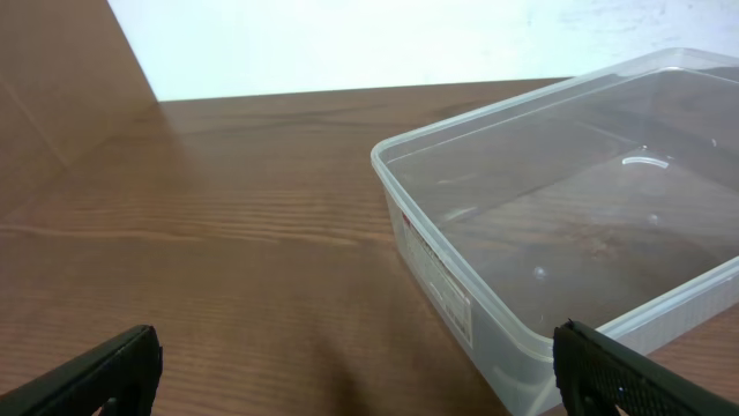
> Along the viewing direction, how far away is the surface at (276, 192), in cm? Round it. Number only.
42
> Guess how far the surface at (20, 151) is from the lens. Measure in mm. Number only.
467
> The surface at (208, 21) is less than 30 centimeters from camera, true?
No.
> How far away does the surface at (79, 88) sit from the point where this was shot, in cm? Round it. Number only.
54
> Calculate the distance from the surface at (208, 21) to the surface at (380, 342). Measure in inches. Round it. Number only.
22
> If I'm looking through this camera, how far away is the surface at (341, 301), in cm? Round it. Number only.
29
